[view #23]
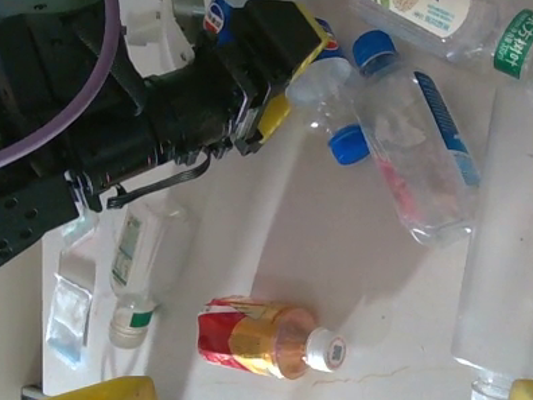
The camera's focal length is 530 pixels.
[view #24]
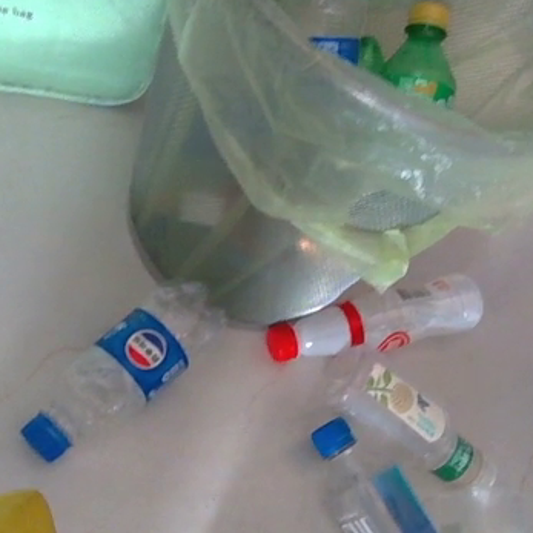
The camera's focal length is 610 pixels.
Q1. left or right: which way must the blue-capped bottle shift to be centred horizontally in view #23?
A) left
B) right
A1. A) left

